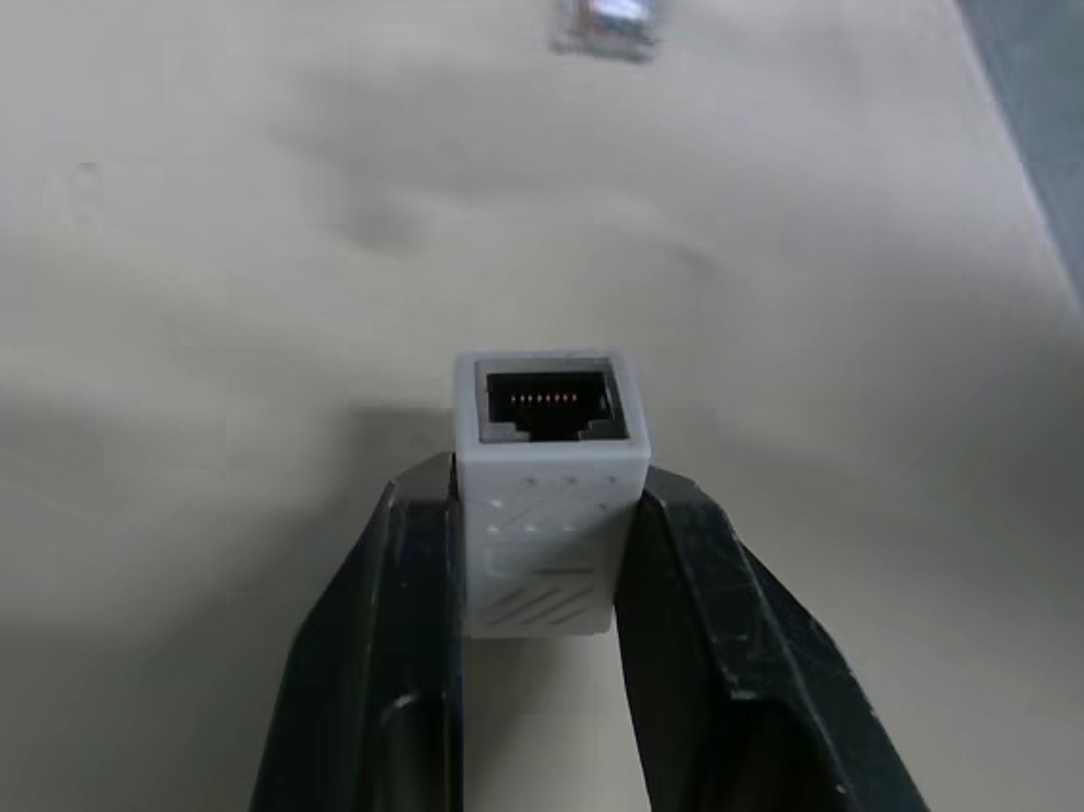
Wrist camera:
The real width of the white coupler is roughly 20 mm.
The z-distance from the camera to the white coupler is 81 mm.
